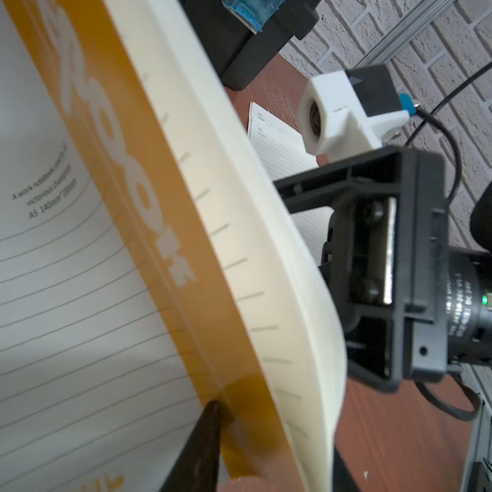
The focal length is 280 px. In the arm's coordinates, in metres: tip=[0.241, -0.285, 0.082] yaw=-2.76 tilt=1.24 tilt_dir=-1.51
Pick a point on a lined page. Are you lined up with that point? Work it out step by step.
Lined page: at (78, 406)
Where the gripper would land if it went straight down: (164, 430)
Gap right in the picture: about -0.040 m
Gap up in the picture: about 0.004 m
Picture right, in the arm's axes = (cos(yaw), sin(yaw)) = (cos(-2.76), sin(-2.76)) = (-0.928, -0.372)
Picture up, in the arm's axes = (-sin(yaw), cos(yaw)) = (0.372, -0.928)
Move = gap right * picture right + gap up * picture up = -0.040 * (-0.928, -0.372) + 0.004 * (0.372, -0.928) = (0.039, 0.011) m
Target = tip + move = (0.241, -0.285) + (0.039, 0.011) = (0.280, -0.274) m
Length of the move = sqrt(0.039^2 + 0.011^2) = 0.041 m
Lined up (within 0.02 m)? 0.041 >= 0.02, so no
